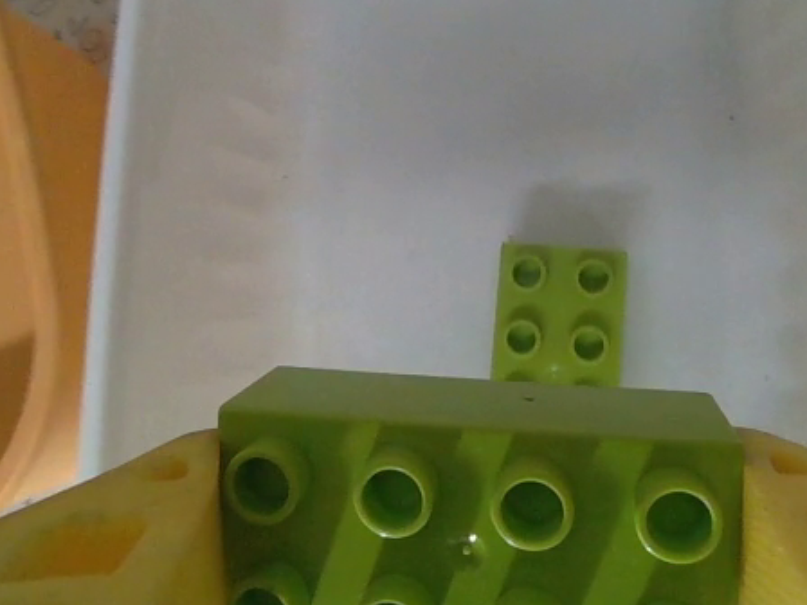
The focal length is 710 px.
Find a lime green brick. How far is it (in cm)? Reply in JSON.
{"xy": [476, 497], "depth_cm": 7.7}
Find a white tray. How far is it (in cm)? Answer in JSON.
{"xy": [245, 137], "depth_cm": 20.2}
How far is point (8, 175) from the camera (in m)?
0.24
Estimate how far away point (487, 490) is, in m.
0.08
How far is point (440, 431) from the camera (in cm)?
7.7
